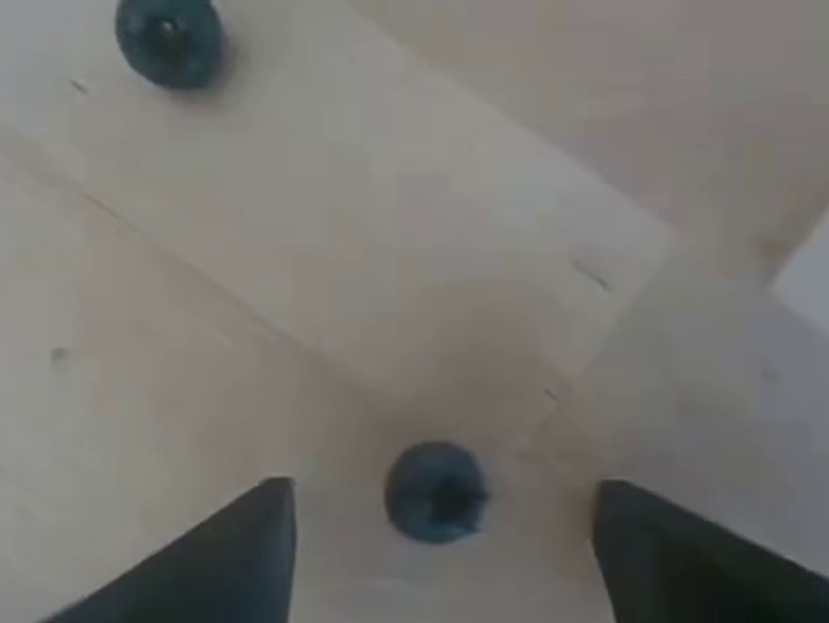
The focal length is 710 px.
<question>The dark berry width? A rough figure will do.</question>
<answer>15 mm, roughly.</answer>
